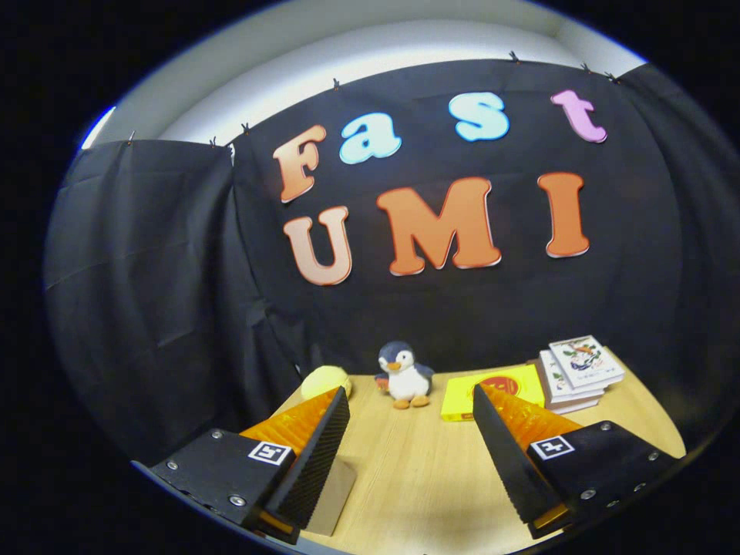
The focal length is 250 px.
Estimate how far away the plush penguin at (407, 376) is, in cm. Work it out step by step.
Real span ≈ 13.4 cm
Edges: (384, 372), (431, 380)
Apparent span = √((431 - 384)² + (380 - 372)²) = 48 px
Distance = focal length × real span / apparent span = 250 × 13.4 / 48 = 69.8 cm
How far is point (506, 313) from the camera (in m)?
0.770
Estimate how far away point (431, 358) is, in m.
0.899
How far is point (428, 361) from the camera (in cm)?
90.9
